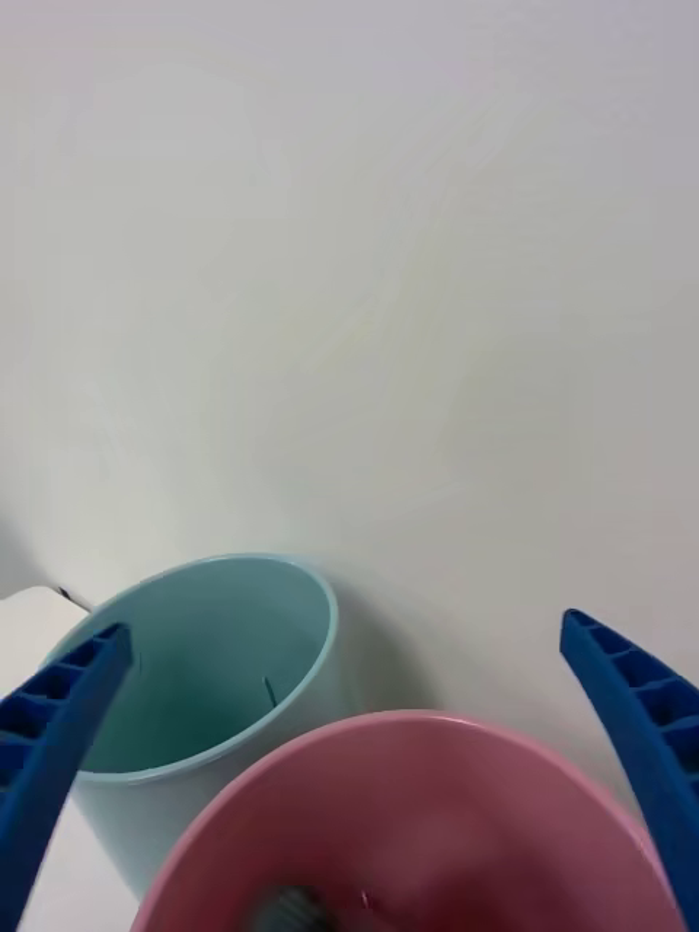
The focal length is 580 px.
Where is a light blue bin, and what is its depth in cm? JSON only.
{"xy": [219, 670], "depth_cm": 39.7}
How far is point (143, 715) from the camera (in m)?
0.365
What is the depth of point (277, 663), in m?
0.387
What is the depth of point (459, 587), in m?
0.302
